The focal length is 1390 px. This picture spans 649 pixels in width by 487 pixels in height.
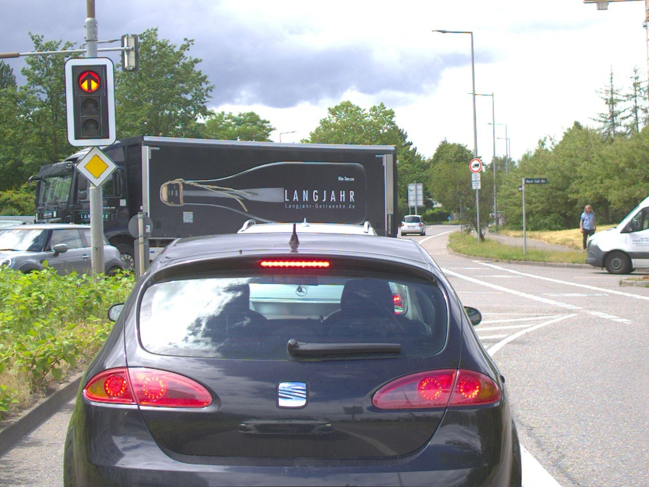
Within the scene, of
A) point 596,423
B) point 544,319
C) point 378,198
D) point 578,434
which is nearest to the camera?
point 578,434

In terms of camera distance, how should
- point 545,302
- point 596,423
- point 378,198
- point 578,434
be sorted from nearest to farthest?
point 578,434, point 596,423, point 545,302, point 378,198

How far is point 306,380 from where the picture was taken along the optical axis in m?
4.89

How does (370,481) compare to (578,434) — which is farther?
(578,434)

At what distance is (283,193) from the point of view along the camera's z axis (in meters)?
35.1

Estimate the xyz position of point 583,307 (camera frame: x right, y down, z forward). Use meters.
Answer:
(4.46, 1.10, 23.97)

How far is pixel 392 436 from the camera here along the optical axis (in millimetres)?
4768

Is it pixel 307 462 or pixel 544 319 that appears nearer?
pixel 307 462

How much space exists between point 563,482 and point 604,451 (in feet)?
4.12

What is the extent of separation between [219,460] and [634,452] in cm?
526

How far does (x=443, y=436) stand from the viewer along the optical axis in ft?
15.8

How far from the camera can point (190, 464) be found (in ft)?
15.5

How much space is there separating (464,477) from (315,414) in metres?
0.55

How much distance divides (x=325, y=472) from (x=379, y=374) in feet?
1.31

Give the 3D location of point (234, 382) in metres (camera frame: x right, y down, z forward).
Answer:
(-0.31, 0.47, 4.78)

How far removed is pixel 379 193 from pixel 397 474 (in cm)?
3197

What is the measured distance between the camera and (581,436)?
998cm

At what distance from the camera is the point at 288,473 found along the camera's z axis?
478cm

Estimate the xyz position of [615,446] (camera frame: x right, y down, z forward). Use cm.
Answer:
(200, 138, 958)

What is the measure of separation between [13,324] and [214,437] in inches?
313

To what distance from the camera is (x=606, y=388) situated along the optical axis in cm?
1279

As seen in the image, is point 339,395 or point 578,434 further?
point 578,434

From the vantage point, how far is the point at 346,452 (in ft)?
15.7
